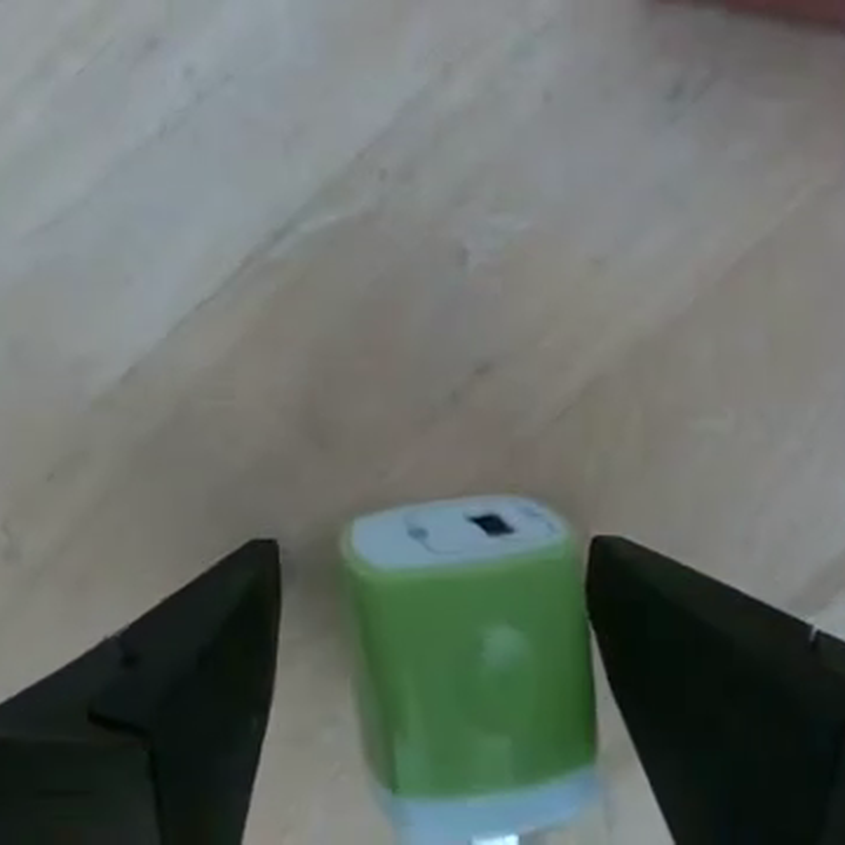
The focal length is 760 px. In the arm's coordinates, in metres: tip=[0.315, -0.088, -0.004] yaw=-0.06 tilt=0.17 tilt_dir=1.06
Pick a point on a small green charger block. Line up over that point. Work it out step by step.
Small green charger block: pixel (461, 564)
Spot straight below the gripper: (431, 563)
Offset right in the picture ≈ -0.001 m
Offset up in the picture ≈ 0.009 m
Picture right, in the arm's axes = (cos(yaw), sin(yaw)) = (cos(-0.06), sin(-0.06)) = (0.998, -0.060)
Picture up, in the arm's axes = (-sin(yaw), cos(yaw)) = (0.060, 0.998)
Move = offset right × picture right + offset up × picture up = -0.001 × (0.998, -0.060) + 0.009 × (0.060, 0.998) = (0.000, 0.009) m
Target = tip + move = (0.315, -0.088) + (0.000, 0.009) = (0.315, -0.079) m
Length of the move = √(0.000² + 0.009²) = 0.009 m
Lined up before moving (within 0.02 m)? 0.009 < 0.02, so yes
